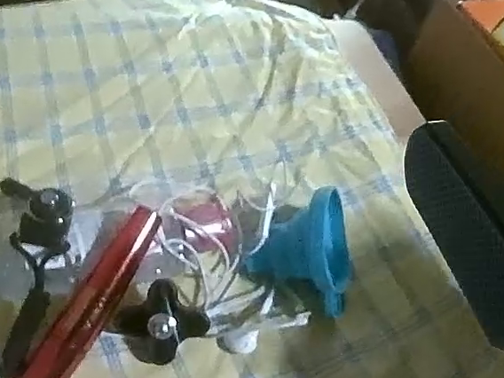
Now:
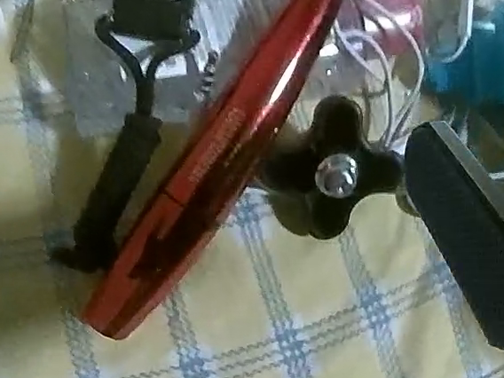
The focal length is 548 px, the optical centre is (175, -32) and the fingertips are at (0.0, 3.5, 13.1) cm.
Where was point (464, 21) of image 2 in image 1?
[263, 227]
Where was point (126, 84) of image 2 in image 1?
[28, 272]
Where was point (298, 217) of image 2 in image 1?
[143, 352]
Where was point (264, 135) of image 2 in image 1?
[111, 301]
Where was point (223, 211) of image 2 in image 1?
[87, 344]
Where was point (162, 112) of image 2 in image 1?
[51, 288]
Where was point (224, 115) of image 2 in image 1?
[84, 291]
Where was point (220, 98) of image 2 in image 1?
[83, 280]
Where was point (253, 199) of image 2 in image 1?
[114, 340]
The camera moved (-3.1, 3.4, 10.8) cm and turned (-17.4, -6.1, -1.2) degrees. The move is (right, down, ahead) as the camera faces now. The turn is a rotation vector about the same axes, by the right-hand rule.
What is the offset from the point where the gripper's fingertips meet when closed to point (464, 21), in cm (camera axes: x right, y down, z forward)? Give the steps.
In image 1: (263, 227)
Lens distortion: too large to triangulate
Depth by eye: about 17.8 cm
Right of the camera: about 10.5 cm
Down from the camera: about 1.9 cm
From the fingertips = (right, down, depth) - fingertips = (10.5, 1.9, 17.8) - (0.0, 3.5, 13.1) = (10.5, -1.6, 4.7) cm
Between the fingers? no
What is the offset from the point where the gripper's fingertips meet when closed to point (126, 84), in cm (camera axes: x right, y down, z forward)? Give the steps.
In image 1: (28, 272)
Lens distortion: too large to triangulate
Depth by eye: about 14.9 cm
Right of the camera = (x - centre x) * depth / focal length = (126 - 175) * 14.9 / 548 = -1.3 cm
Down from the camera = (y - centre y) * depth / focal length = (84 - (-32)) * 14.9 / 548 = 3.2 cm
From the fingertips = (right, down, depth) - fingertips = (-1.3, 3.2, 14.9) - (0.0, 3.5, 13.1) = (-1.3, -0.3, 1.8) cm
Between the fingers? no
